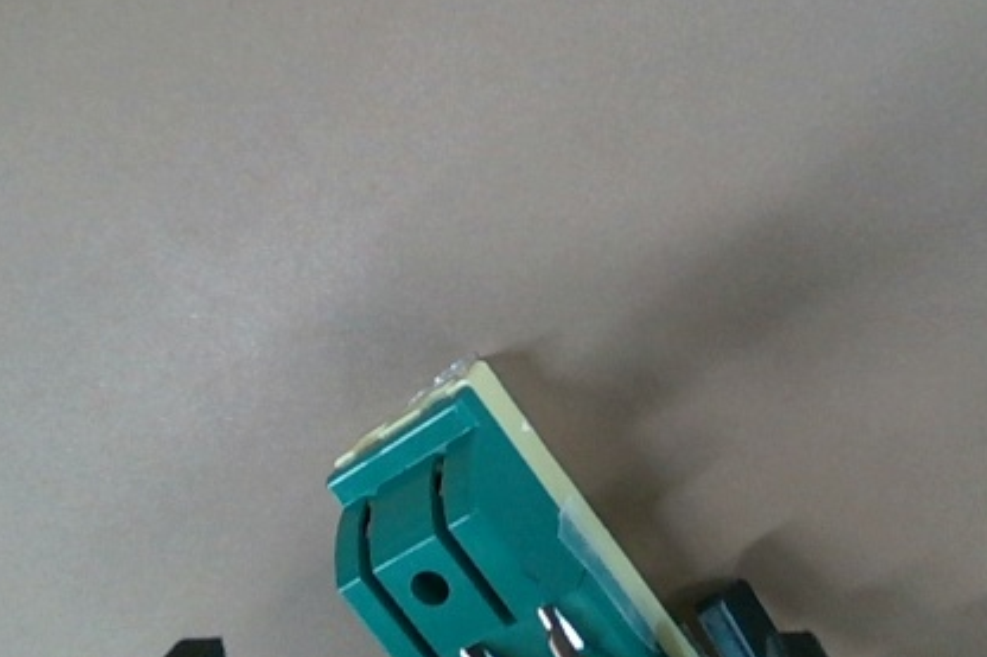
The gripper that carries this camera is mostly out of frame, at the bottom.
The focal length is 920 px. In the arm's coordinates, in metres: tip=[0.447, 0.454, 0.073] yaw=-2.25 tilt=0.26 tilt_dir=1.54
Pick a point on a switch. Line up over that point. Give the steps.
Switch: pixel (520, 636)
Going straight down, the gripper lands at: (555, 522)
Error right in the picture ≈ -0.007 m
Error up in the picture ≈ -0.025 m
Picture right, in the arm's axes = (cos(yaw), sin(yaw)) = (cos(-2.25), sin(-2.25)) = (-0.628, -0.778)
Picture up, in the arm's axes = (-sin(yaw), cos(yaw)) = (0.778, -0.628)
Move = error right × picture right + error up × picture up = -0.007 × (-0.628, -0.778) + (-0.025) × (0.778, -0.628) = (-0.015, 0.021) m
Goal = tip + move = (0.447, 0.454) + (-0.015, 0.021) = (0.432, 0.475) m
Length of the move = √((-0.015)² + 0.021²) = 0.026 m
Lined up to begin with (within 0.02 m)? 0.026 ≥ 0.02, so no
